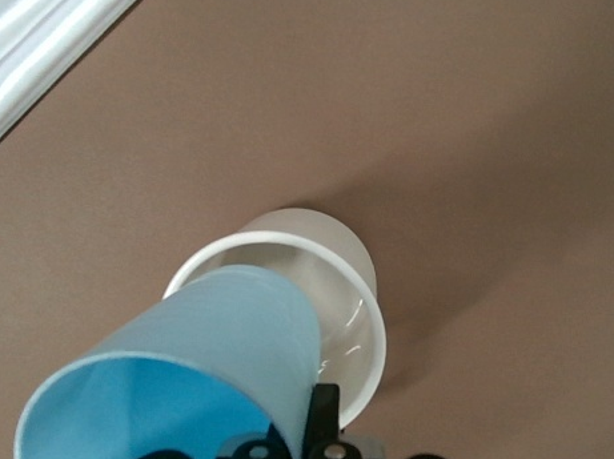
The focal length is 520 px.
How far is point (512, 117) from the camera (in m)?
0.264
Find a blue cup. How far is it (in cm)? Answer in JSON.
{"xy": [199, 361], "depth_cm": 11.6}
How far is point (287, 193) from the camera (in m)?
0.279
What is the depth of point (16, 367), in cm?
31.4
